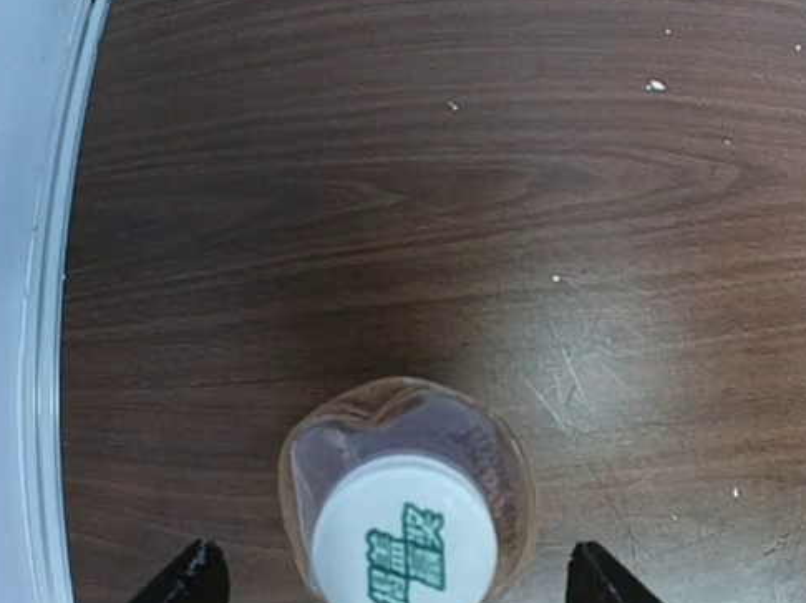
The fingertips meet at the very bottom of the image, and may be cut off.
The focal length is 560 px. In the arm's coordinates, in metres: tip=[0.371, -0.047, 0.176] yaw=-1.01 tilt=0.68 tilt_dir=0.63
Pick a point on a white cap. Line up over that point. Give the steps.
White cap: at (403, 545)
Spot straight below the gripper: (397, 574)
Offset right in the picture ~ 0.002 m
Offset up in the picture ~ 0.009 m
Picture right, in the arm's axes = (cos(yaw), sin(yaw)) = (cos(-1.01), sin(-1.01)) = (0.532, -0.847)
Picture up, in the arm's axes = (-sin(yaw), cos(yaw)) = (0.847, 0.532)
Move = offset right * picture right + offset up * picture up = 0.002 * (0.532, -0.847) + 0.009 * (0.847, 0.532) = (0.009, 0.003) m
Target = tip + move = (0.371, -0.047) + (0.009, 0.003) = (0.380, -0.044) m
Distance to move = sqrt(0.009**2 + 0.003**2) = 0.009 m
Already lined up (within 0.02 m)? 0.009 < 0.02, so yes
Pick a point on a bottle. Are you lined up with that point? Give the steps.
Bottle: at (407, 487)
Spot straight below the gripper: (397, 574)
Offset right in the picture ~ 0.002 m
Offset up in the picture ~ 0.019 m
Picture right, in the arm's axes = (cos(yaw), sin(yaw)) = (cos(-1.01), sin(-1.01)) = (0.532, -0.847)
Picture up, in the arm's axes = (-sin(yaw), cos(yaw)) = (0.847, 0.532)
Move = offset right * picture right + offset up * picture up = 0.002 * (0.532, -0.847) + 0.019 * (0.847, 0.532) = (0.017, 0.008) m
Target = tip + move = (0.371, -0.047) + (0.017, 0.008) = (0.388, -0.039) m
Distance to move = sqrt(0.017**2 + 0.008**2) = 0.019 m
Lined up (within 0.02 m)? 0.019 < 0.02, so yes
